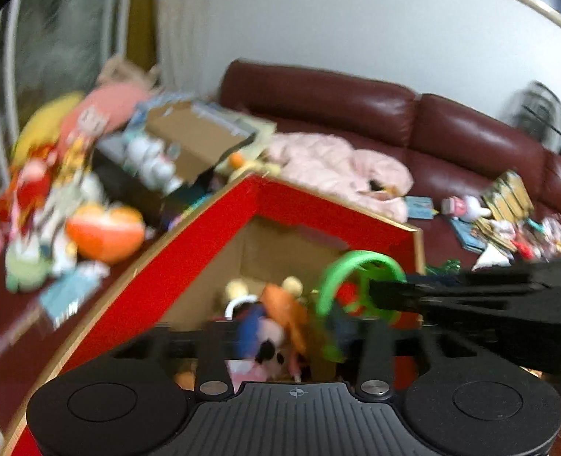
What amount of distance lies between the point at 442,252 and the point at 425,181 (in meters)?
0.378

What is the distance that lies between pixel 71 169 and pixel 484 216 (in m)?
1.403

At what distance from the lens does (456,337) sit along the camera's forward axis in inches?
2.97

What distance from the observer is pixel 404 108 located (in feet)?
3.288

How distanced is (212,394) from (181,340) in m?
0.033

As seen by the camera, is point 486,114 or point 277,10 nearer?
point 486,114

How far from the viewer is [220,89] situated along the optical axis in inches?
48.70

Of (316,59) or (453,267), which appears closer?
(453,267)

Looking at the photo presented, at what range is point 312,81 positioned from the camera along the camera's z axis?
1.089 metres

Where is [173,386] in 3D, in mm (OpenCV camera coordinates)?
(-28, 40, 58)

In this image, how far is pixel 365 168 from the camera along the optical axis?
0.999 metres

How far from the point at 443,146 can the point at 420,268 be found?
959mm

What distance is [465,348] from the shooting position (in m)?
0.067

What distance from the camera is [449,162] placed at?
1008mm

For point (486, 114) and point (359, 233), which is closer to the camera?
point (359, 233)

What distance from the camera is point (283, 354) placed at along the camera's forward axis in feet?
1.041

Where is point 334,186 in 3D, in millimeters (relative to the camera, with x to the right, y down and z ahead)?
(172, -136, 869)

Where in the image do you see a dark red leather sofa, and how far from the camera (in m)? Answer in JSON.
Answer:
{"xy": [449, 136], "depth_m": 0.963}

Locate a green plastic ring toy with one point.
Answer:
[357,283]

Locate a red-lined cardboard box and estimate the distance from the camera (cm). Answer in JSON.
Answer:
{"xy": [195, 246], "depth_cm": 30.8}
